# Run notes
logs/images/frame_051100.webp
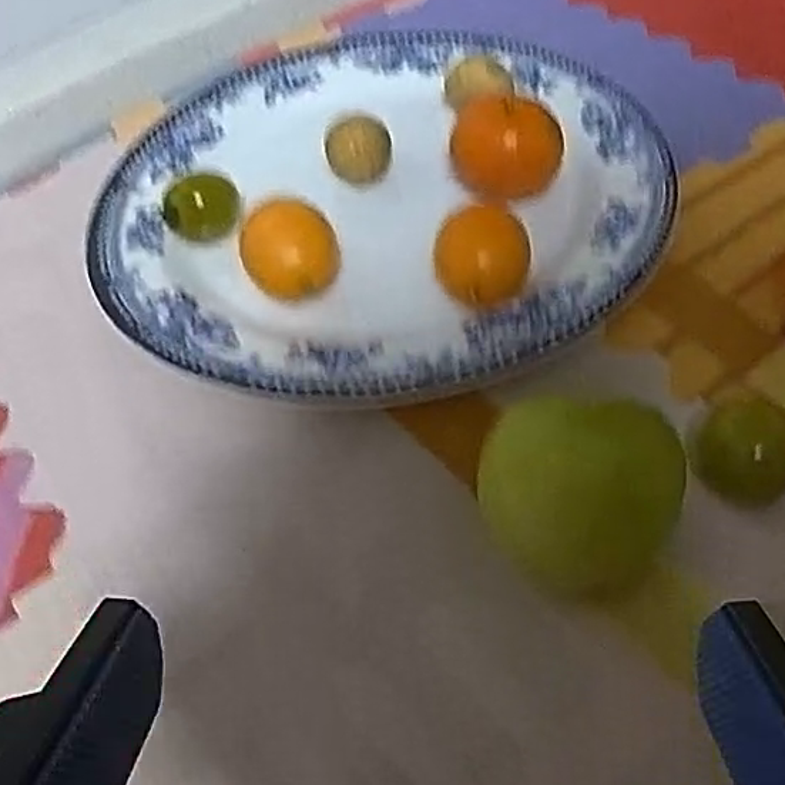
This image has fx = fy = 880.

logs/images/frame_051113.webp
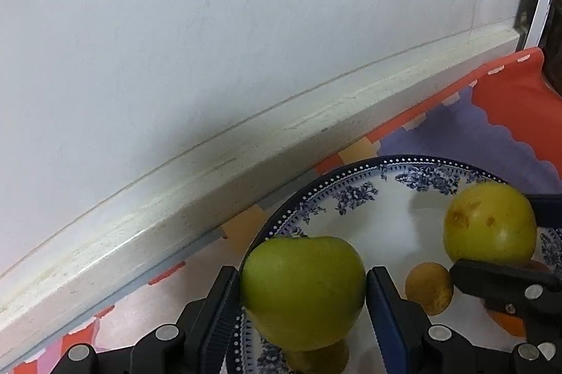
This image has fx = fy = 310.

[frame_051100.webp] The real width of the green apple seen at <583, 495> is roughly 1.9 inches.
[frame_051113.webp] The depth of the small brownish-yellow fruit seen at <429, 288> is 5.5 inches.
